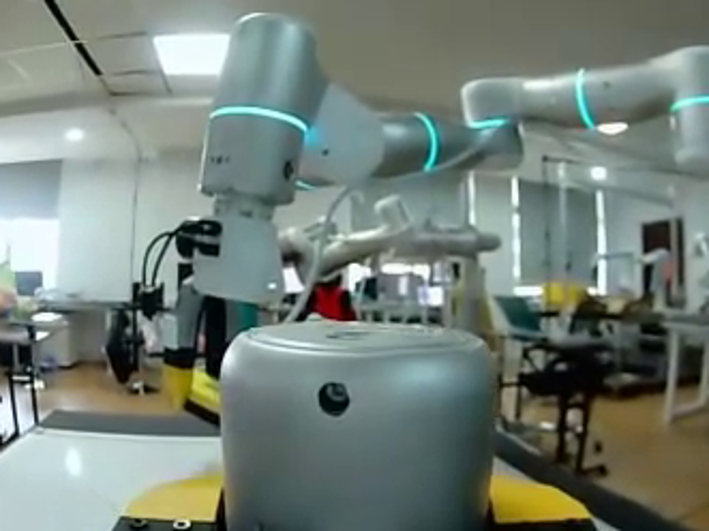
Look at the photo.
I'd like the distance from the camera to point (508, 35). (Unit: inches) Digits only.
104.4

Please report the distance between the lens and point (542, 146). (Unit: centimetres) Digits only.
453.8

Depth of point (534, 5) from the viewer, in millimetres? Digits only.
2255

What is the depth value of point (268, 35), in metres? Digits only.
0.392

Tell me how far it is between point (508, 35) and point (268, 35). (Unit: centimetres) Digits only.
285.2

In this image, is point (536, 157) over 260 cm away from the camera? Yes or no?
Yes

